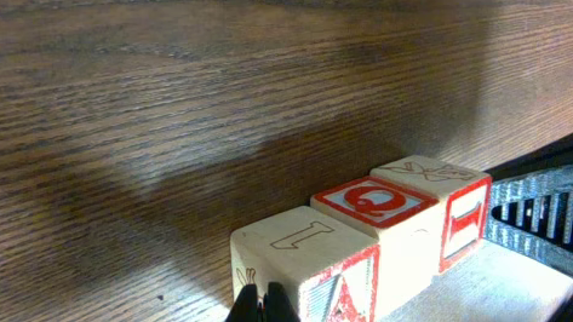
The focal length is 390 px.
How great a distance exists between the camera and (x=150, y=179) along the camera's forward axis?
0.094 m

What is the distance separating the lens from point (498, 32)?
187 millimetres

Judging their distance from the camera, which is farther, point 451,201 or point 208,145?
point 451,201

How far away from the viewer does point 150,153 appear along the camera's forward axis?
0.303ft

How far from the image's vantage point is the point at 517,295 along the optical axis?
1.014 feet

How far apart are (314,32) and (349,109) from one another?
0.099 ft

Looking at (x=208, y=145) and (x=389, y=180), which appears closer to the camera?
(x=208, y=145)

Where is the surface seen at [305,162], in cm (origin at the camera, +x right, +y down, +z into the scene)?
(0.6, 0.1, 12.7)

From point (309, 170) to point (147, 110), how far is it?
0.188 feet

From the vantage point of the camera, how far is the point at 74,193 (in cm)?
8.3

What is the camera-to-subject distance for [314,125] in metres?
0.125

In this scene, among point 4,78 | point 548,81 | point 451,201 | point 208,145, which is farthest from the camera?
point 548,81

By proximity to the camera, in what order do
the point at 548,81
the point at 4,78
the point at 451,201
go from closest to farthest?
the point at 4,78 < the point at 451,201 < the point at 548,81

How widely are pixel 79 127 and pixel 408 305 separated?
0.175m

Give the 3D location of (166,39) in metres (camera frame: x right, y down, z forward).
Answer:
(-0.027, -0.028, 0.088)

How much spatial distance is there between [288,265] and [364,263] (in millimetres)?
21

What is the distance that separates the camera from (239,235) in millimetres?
112

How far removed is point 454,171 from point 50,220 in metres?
0.130

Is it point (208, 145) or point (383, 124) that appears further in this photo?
point (383, 124)

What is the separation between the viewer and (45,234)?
0.081 metres

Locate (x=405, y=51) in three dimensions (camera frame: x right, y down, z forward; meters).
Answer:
(0.043, -0.040, 0.146)

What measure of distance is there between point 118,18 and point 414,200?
0.099 meters

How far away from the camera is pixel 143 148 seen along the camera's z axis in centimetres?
9.1
